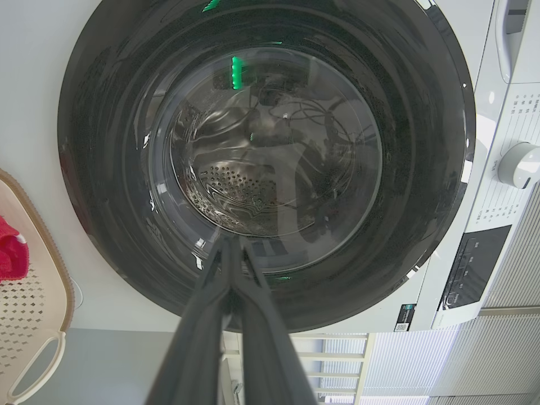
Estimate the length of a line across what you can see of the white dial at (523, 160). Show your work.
Real span: about 5.5 cm
Opposite edges: (514, 187), (530, 143)
Apparent span = sqrt((530 - 514)^2 + (187 - 143)^2) = 47 px
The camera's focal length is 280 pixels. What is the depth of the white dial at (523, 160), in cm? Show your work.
Depth = focal length * real span / apparent span = 280 * 5.5 / 47 = 32.8 cm
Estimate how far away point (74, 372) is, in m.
0.596
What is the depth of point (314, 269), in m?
0.375
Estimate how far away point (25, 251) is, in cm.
32.0
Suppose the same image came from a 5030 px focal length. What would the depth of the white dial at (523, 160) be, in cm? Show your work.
Depth = focal length * real span / apparent span = 5030 * 5.5 / 47 = 588.6 cm
